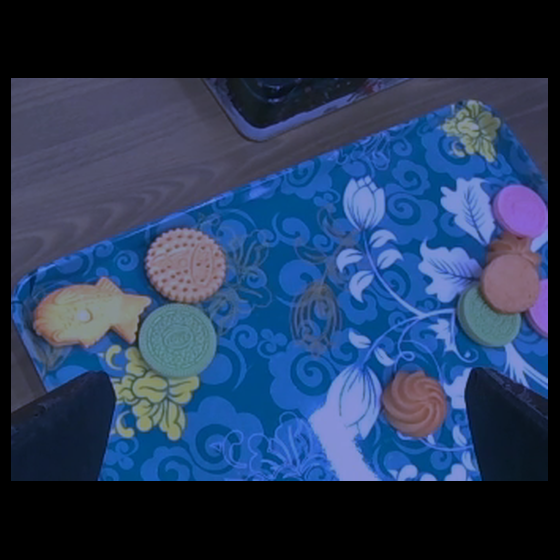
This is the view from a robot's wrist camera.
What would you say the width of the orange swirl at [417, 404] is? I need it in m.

0.040 metres

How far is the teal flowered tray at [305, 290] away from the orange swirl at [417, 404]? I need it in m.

0.099 metres

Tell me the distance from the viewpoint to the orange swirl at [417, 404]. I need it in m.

0.373 metres

